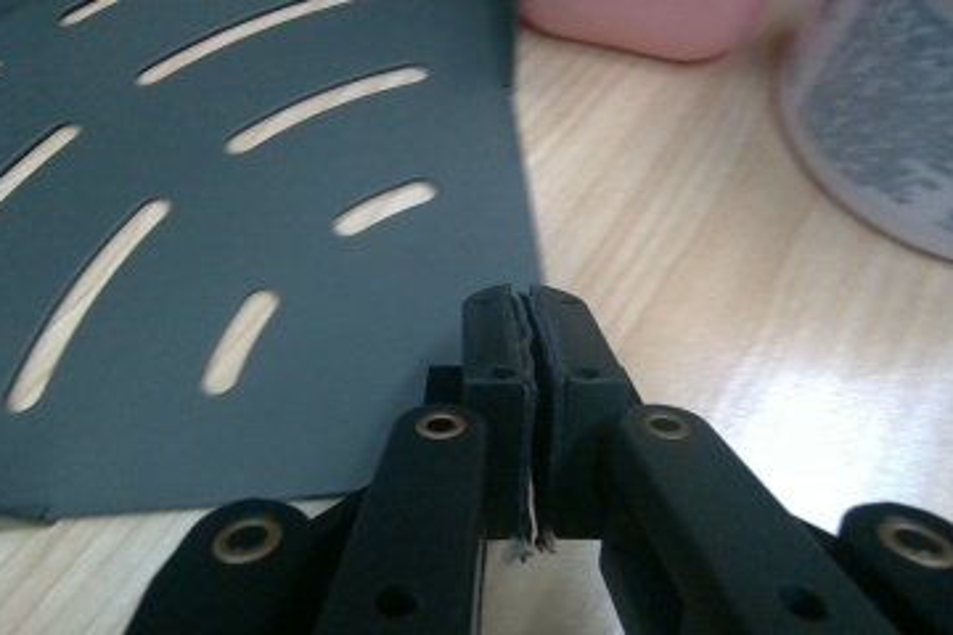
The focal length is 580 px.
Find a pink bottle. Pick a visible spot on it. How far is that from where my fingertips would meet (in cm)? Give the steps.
Where the fingertips would meet: at (517, 327), depth ≈ 11.2 cm
Pink bottle: at (679, 30), depth ≈ 15.0 cm
Ahead = object depth − fingertip depth = 15.0 − 11.2 = 3.8 cm
Right of the fingertips ≈ 4.6 cm
Down from the fingertips ≈ -7.7 cm
Total distance = √(ahead² + right² + down²) = √(3.8² + 4.6² + (-7.7)²) = 9.7 cm
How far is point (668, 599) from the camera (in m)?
0.061
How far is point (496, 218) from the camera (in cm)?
13.7
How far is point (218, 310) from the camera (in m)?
0.117
